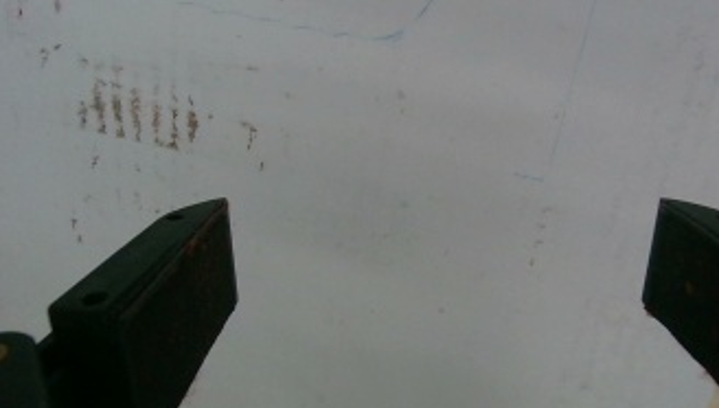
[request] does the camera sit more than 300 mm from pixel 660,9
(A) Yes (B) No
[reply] (B) No
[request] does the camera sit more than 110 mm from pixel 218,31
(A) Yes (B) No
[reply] (A) Yes
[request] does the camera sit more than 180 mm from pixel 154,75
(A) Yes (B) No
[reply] (A) Yes
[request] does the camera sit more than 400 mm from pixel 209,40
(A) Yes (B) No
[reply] (B) No
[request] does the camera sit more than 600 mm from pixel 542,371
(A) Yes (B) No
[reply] (B) No
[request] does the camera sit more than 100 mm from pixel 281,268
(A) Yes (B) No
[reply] (A) Yes
